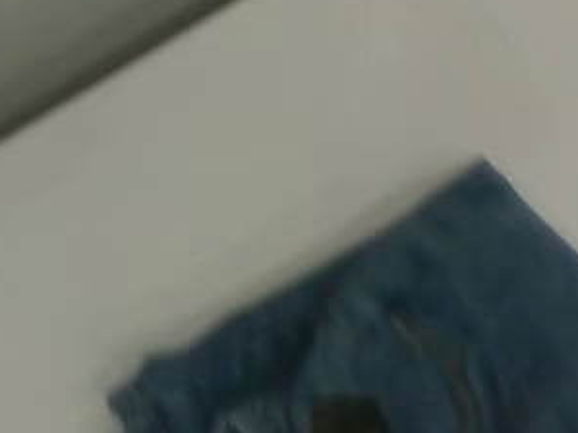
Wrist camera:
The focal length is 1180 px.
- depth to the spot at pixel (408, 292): 61.7 centimeters
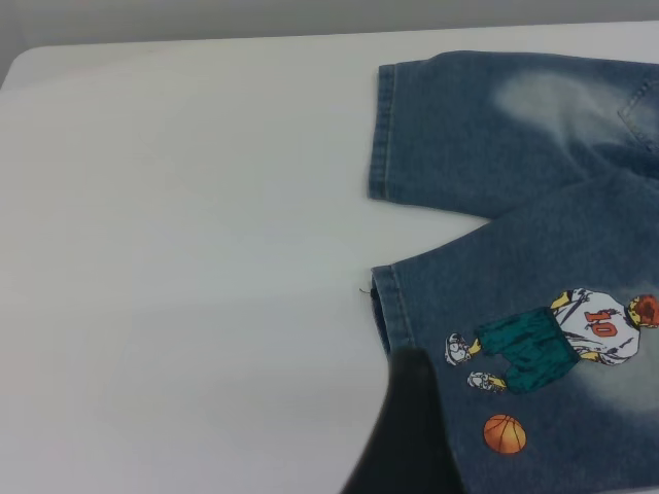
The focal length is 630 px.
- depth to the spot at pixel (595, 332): 45.5 centimeters
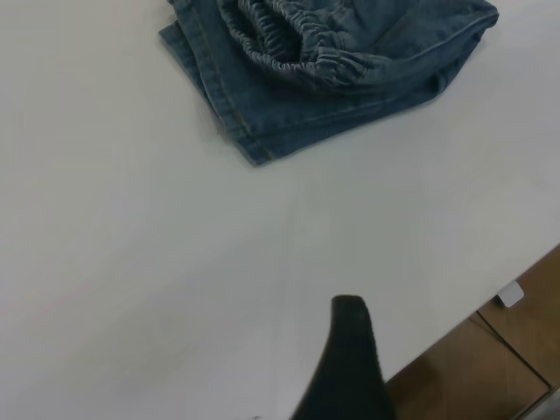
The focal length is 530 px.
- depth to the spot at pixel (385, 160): 48.4 centimeters
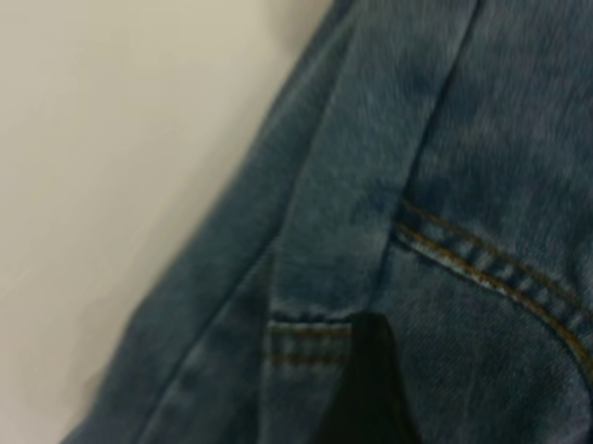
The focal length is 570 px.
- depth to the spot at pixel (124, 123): 18.0 centimeters
